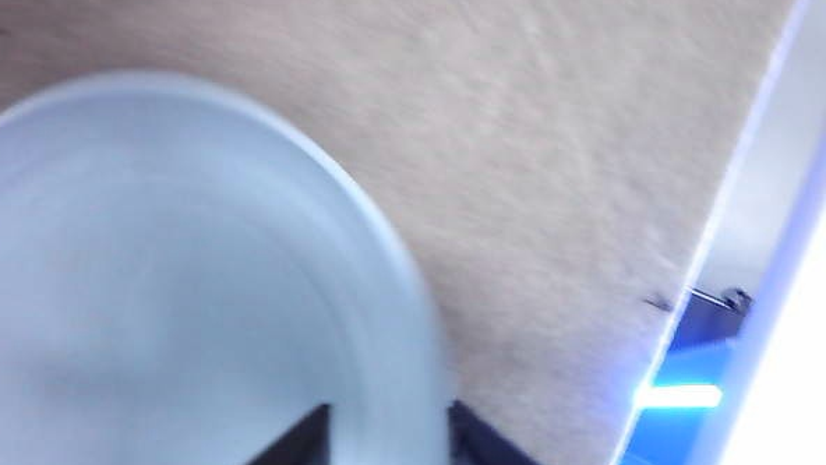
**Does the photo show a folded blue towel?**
No.

